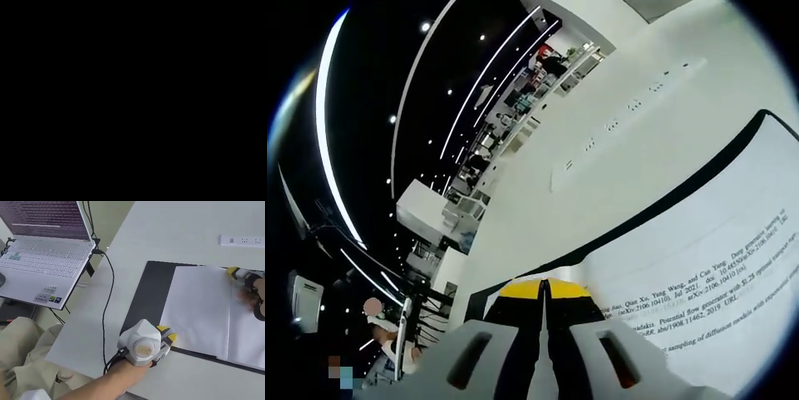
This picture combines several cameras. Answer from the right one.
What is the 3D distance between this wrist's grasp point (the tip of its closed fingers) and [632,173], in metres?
0.114

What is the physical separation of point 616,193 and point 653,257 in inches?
2.96

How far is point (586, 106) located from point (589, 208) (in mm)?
282

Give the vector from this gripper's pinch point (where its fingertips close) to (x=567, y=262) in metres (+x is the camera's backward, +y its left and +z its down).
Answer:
(-0.018, -0.019, -0.012)

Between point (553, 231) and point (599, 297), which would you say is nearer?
point (599, 297)

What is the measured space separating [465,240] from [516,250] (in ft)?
12.504

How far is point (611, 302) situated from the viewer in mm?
76

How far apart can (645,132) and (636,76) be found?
176 mm

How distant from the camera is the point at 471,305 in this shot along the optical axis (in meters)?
0.277

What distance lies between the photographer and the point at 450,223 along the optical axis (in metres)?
3.580

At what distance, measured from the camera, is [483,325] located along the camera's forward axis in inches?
2.18

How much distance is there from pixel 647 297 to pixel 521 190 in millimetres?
351

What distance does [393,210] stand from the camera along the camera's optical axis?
346.5 centimetres

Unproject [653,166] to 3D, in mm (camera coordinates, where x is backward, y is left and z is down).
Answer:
(-115, -88, -29)

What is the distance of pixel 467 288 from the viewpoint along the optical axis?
0.360 m

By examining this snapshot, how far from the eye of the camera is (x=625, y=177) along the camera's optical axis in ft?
0.453

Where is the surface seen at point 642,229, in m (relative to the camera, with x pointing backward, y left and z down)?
(-0.086, -0.057, 0.014)

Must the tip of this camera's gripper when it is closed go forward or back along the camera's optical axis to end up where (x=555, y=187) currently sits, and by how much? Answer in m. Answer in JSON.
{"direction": "forward", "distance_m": 0.123}

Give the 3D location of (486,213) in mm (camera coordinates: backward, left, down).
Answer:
(-634, 199, 36)

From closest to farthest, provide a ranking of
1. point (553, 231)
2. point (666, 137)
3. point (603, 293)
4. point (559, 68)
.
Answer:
point (603, 293)
point (666, 137)
point (553, 231)
point (559, 68)

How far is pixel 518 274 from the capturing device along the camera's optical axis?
202 mm

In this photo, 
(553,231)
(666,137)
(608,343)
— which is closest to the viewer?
(608,343)

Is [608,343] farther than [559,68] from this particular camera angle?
No

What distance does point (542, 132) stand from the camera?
592 mm

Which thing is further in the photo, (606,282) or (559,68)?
(559,68)

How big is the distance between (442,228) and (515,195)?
13.141 ft

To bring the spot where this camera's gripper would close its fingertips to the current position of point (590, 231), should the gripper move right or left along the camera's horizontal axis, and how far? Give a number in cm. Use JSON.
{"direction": "right", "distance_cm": 3.8}
